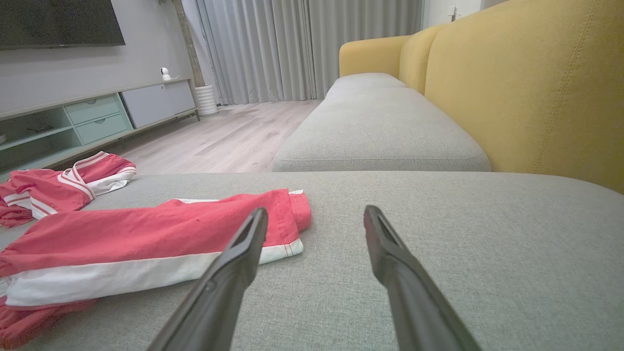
Q1. Which has the lower depth value, the spot at (433, 249) or the spot at (549, 45)?
a. the spot at (549, 45) b. the spot at (433, 249)
A1. b. the spot at (433, 249)

Q2. Along the viewing direction, how far away is the spot at (248, 84)?
a. 1211cm b. 671cm c. 2187cm d. 372cm
A2. d. 372cm

Q3. Tell me how far it is between the spot at (210, 43) and the spot at (433, 249).
a. 793cm b. 434cm c. 1448cm d. 238cm
A3. b. 434cm

